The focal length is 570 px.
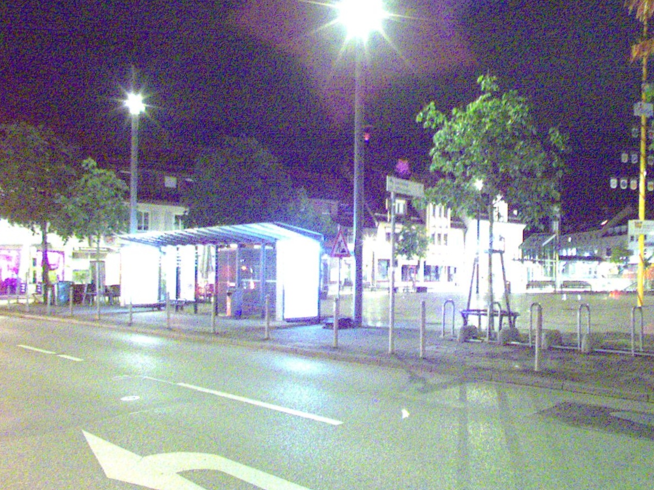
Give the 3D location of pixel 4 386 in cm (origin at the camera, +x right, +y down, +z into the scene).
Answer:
(-411, 177, 749)

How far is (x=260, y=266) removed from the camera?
61.1 ft

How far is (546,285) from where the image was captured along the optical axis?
37.6 metres

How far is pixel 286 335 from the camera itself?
1286 cm

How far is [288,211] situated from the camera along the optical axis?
30.6 meters

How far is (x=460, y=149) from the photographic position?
11.5m

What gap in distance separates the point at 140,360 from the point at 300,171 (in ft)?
164

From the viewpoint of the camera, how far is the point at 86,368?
8.89 m

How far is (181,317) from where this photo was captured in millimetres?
18579

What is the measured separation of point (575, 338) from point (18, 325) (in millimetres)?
15406

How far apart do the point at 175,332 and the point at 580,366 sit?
9.48 m

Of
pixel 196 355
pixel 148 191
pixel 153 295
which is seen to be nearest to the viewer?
pixel 196 355

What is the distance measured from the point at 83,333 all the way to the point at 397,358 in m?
9.23

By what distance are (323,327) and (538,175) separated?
6.32 meters

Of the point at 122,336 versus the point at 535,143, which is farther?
the point at 122,336

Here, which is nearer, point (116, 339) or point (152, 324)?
point (116, 339)

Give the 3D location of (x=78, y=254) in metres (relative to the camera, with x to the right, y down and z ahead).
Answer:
(-16.46, 0.66, 39.03)

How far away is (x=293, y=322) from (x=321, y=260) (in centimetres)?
187

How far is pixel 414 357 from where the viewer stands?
9159 millimetres

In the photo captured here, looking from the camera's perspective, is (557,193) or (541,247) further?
(541,247)

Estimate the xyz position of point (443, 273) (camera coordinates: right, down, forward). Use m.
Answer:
(12.22, 2.92, 58.29)

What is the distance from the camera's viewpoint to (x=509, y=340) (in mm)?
10416

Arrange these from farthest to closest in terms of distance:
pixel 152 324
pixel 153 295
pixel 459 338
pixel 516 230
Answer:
1. pixel 516 230
2. pixel 153 295
3. pixel 152 324
4. pixel 459 338
